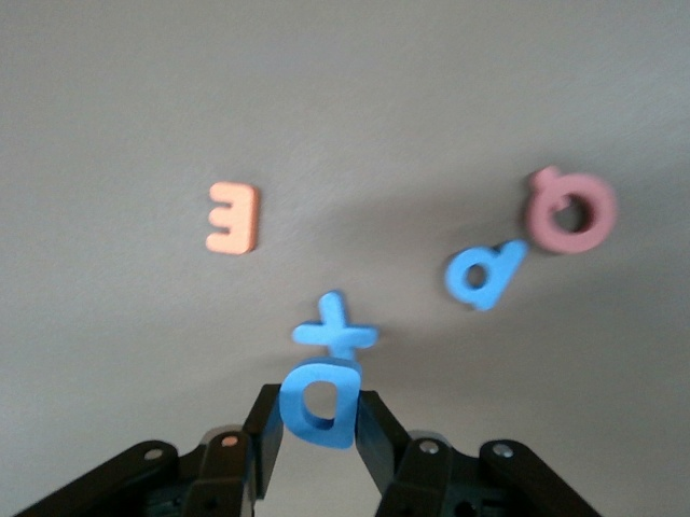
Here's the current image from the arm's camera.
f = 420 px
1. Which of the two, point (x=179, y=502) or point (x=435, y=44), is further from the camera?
Point (x=435, y=44)
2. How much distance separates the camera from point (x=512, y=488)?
9.7 cm
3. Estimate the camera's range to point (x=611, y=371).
18.7 cm
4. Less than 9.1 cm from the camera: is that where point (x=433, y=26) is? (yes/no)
No
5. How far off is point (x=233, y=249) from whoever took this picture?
19.4 cm
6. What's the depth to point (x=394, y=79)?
18.4 cm
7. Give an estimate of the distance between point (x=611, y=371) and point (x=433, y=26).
17.2 cm
